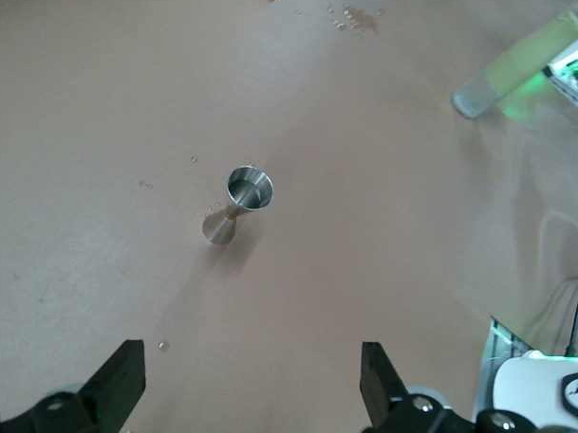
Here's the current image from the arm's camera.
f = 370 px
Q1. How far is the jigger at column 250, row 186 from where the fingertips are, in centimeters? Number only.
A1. 23.3

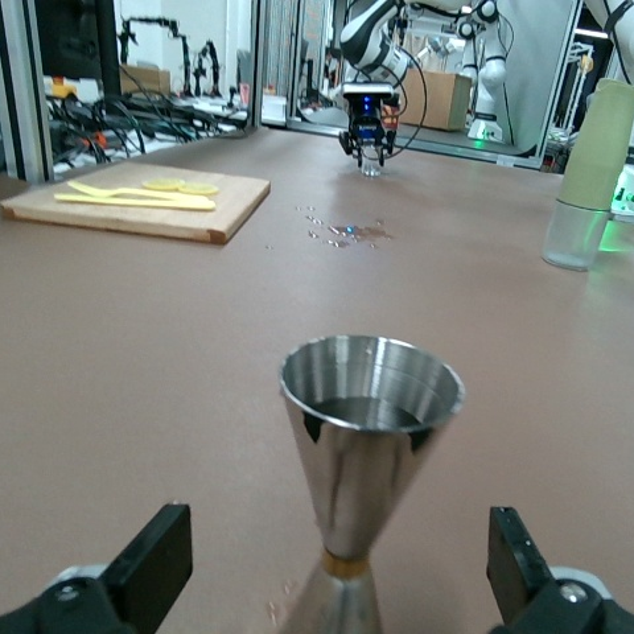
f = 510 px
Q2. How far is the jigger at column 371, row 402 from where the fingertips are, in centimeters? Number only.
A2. 4.2

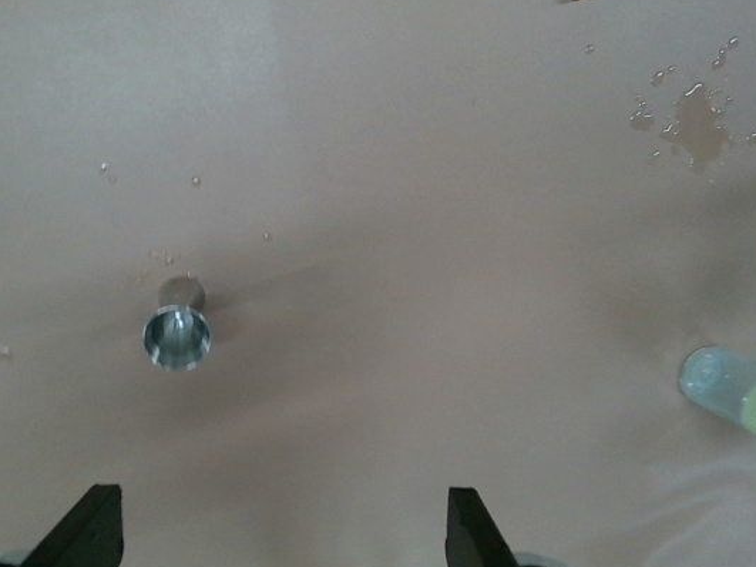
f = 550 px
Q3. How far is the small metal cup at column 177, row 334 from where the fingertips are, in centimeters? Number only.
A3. 26.5

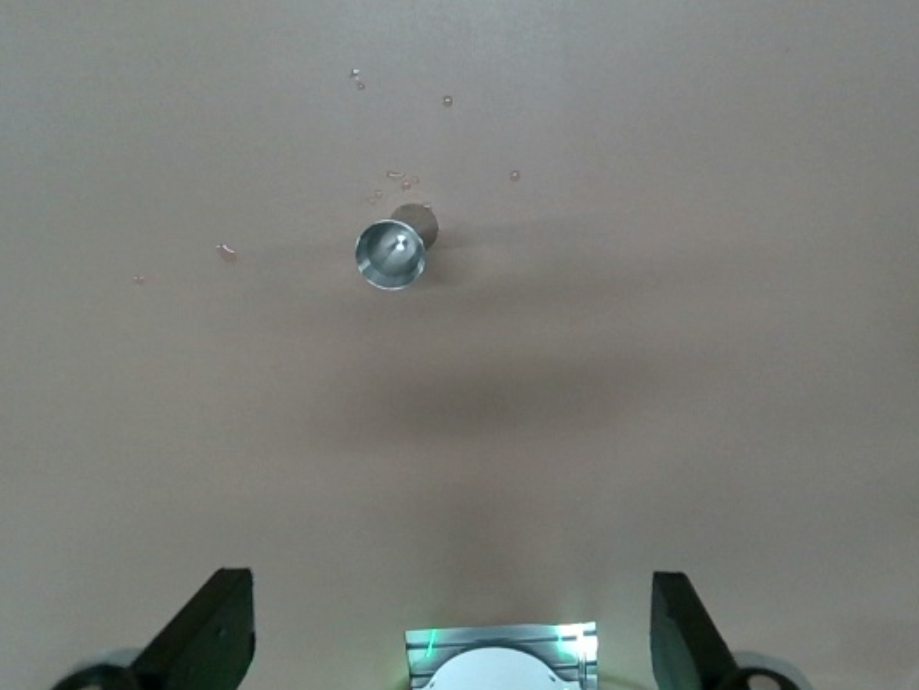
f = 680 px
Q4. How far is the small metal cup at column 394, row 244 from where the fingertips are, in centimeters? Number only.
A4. 33.1

